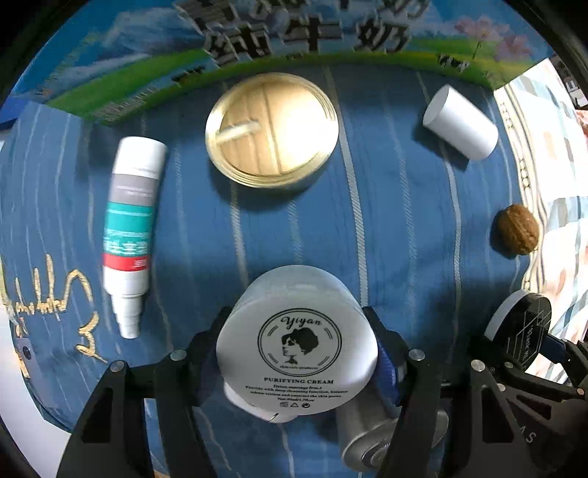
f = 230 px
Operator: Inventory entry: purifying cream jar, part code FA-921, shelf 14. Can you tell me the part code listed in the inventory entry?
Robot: FA-921
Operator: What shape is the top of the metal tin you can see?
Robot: The top of the tin is round.
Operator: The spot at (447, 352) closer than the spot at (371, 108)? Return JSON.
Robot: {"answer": false}
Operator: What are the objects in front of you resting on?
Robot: A striped blue cloth
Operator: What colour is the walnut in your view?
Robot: Brown
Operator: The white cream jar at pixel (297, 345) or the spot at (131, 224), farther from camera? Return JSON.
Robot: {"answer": "spot at (131, 224)"}
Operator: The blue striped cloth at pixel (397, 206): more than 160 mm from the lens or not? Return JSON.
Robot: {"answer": false}
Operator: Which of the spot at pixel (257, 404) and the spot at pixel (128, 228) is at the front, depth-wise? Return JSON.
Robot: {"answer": "spot at pixel (257, 404)"}
